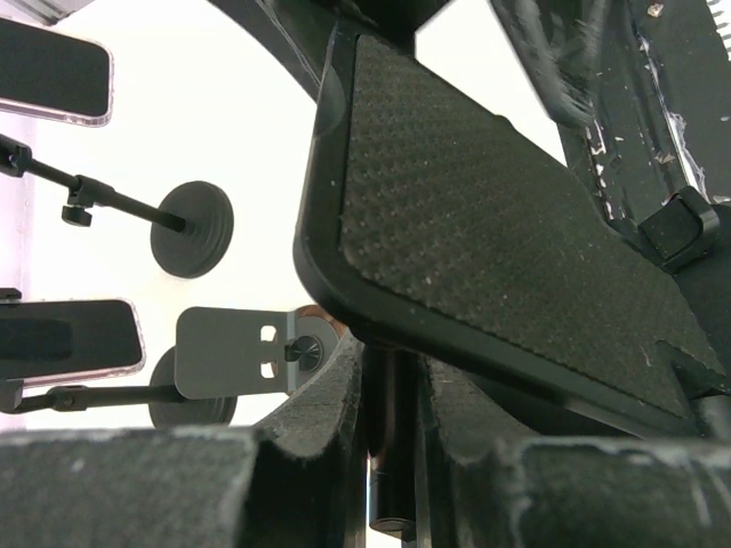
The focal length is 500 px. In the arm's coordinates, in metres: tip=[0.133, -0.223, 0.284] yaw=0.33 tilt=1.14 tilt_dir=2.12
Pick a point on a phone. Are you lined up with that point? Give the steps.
Phone: at (47, 343)
Going straight down, the gripper lands at: (541, 363)
Error right in the picture ≈ -0.314 m
Error up in the picture ≈ 0.015 m
Picture right, in the arm's axes = (cos(yaw), sin(yaw)) = (cos(0.33), sin(0.33)) = (0.946, 0.324)
Picture up, in the arm's axes = (-sin(yaw), cos(yaw)) = (-0.324, 0.946)
Move = error right × picture right + error up × picture up = -0.314 × (0.946, 0.324) + 0.015 × (-0.324, 0.946) = (-0.302, -0.088) m
Goal = tip + move = (0.133, -0.223) + (-0.302, -0.088) = (-0.169, -0.311) m
Distance to move = √((-0.302)² + (-0.088)²) = 0.315 m
Lined up (within 0.02 m)? 0.315 ≥ 0.02, so no
